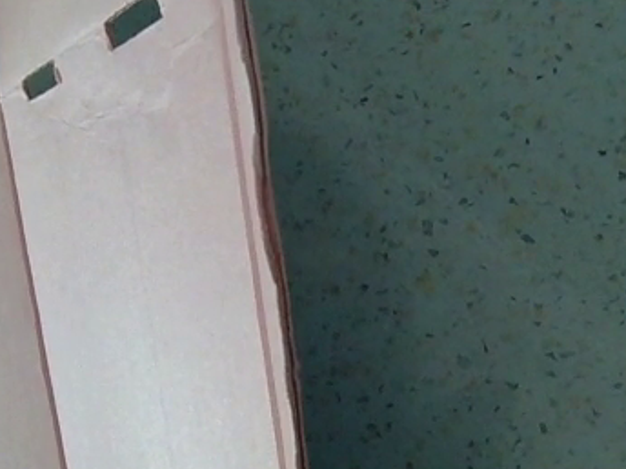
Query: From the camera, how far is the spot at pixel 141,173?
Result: Estimated at 0.136 m.
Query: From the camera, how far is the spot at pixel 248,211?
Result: Estimated at 0.118 m.
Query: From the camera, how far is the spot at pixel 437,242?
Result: Estimated at 0.208 m.
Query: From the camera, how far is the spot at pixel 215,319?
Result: Estimated at 0.126 m.
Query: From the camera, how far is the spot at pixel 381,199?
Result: Estimated at 0.215 m.
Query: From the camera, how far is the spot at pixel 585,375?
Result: Estimated at 0.191 m.
